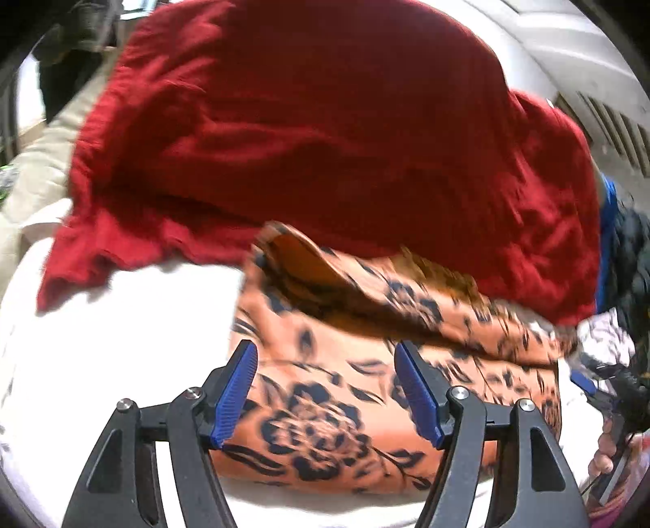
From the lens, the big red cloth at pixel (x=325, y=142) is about 0.214 m away.
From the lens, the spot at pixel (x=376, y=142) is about 0.222 m away.
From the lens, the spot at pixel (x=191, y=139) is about 0.189 m away.
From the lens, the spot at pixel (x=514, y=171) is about 0.282 m away.
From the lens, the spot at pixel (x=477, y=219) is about 0.261 m away.
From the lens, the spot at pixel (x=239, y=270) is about 0.240 m away.
